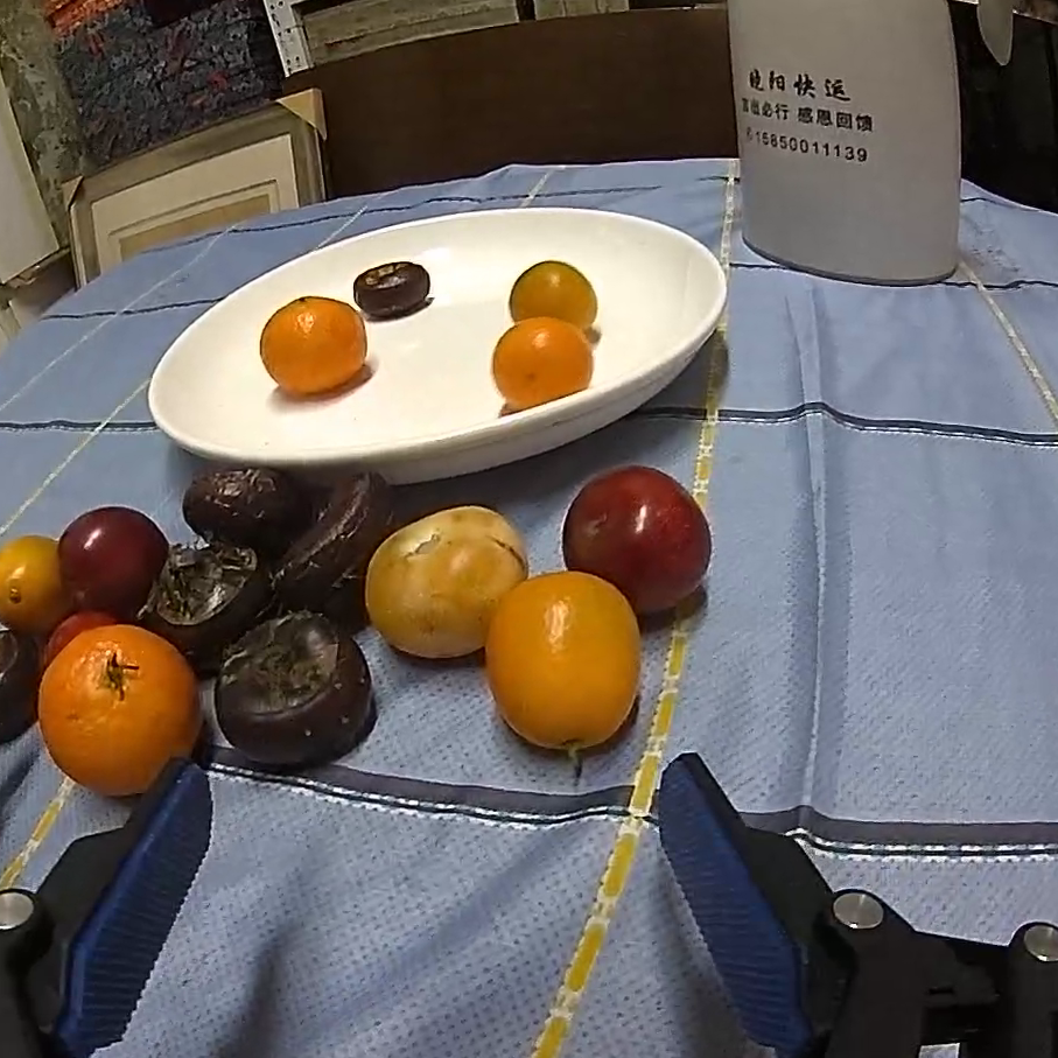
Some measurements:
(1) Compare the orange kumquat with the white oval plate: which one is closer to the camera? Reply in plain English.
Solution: Should be the orange kumquat.
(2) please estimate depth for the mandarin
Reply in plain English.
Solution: Estimated at 161 mm.
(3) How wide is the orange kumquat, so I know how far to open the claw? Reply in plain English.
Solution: About 35 mm, judging by the image.
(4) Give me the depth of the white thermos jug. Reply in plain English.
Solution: Depth: 237 mm.
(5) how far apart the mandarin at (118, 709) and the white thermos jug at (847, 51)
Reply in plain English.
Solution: Around 408 mm.
